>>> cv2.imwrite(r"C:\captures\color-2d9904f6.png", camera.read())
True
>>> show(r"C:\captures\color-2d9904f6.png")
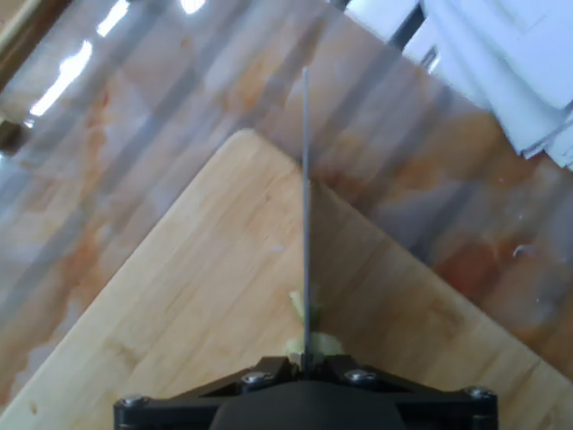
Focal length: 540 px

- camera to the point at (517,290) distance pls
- 0.286 m.
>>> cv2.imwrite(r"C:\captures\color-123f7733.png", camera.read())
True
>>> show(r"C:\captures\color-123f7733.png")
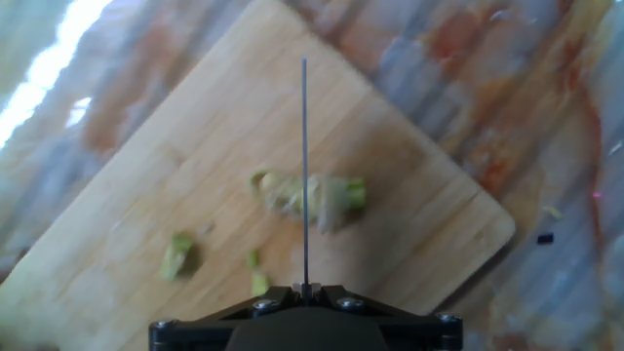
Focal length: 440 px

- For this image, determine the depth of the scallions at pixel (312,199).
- 0.300 m.
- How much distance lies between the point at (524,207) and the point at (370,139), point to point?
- 0.121 m.
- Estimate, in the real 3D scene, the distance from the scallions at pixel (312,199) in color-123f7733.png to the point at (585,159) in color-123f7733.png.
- 0.193 m.
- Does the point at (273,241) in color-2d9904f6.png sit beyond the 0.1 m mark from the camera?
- Yes.
